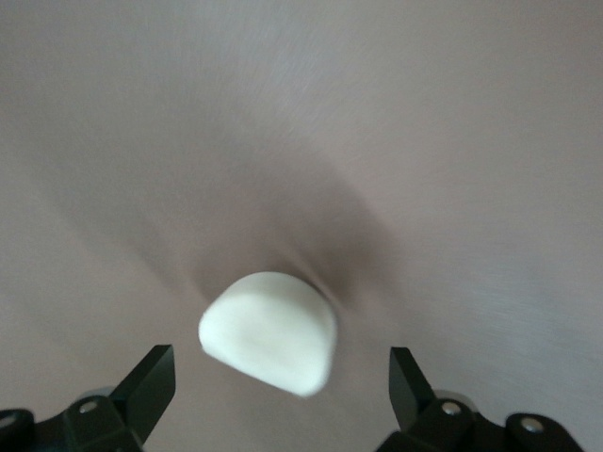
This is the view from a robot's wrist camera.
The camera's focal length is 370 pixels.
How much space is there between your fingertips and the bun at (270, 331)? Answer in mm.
Distance is 20 mm.
